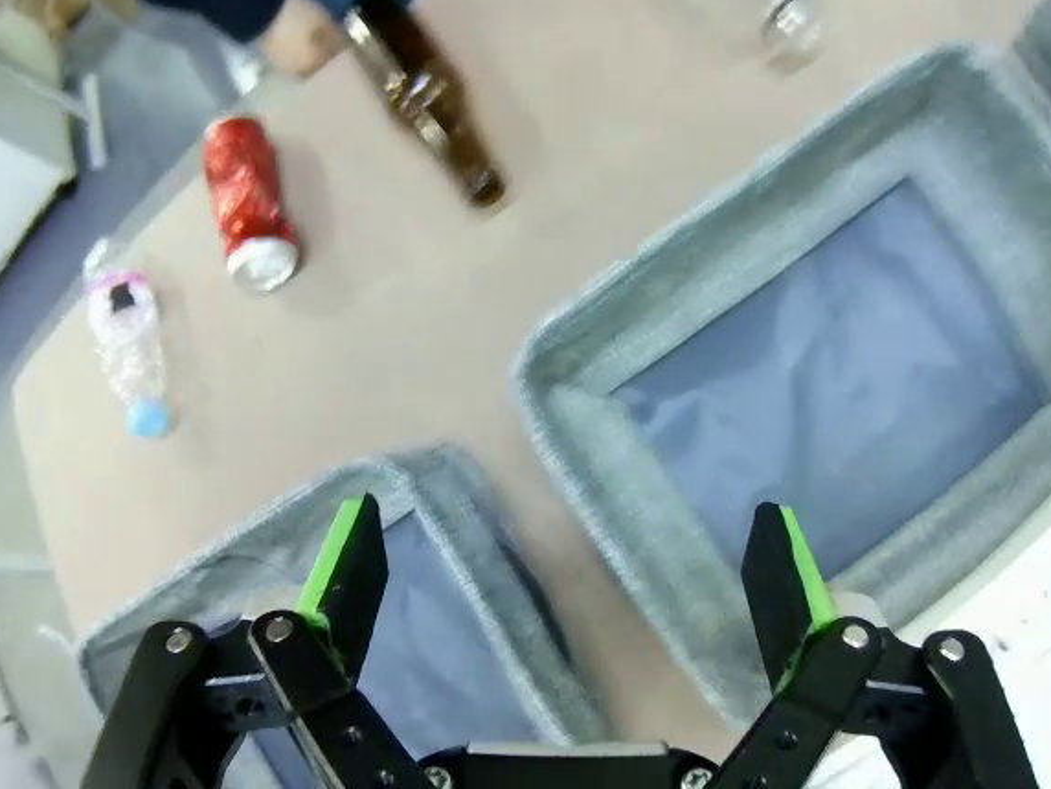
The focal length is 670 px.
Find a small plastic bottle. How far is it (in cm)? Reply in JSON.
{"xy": [122, 339], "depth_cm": 45.1}
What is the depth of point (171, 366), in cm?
48.1
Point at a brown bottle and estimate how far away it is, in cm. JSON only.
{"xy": [425, 102], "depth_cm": 40.4}
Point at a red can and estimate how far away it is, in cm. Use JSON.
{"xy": [250, 199], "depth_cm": 43.5}
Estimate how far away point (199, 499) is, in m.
0.453
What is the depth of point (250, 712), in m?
0.090
